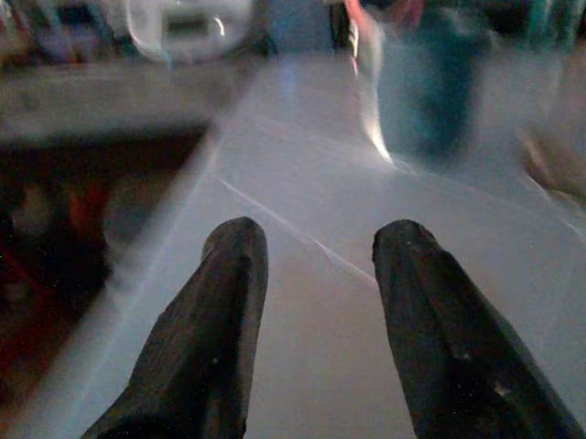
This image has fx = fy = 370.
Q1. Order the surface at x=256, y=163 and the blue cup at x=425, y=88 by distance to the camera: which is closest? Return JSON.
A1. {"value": "blue cup at x=425, y=88"}

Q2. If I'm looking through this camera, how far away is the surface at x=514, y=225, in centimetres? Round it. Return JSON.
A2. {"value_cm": 21}

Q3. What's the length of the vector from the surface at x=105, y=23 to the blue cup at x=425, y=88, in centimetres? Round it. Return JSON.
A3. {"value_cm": 97}

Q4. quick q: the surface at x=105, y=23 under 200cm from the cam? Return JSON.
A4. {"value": true}

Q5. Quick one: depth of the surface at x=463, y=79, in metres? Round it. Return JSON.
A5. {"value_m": 0.23}

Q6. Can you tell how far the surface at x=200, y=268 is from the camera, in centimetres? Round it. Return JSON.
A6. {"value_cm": 8}

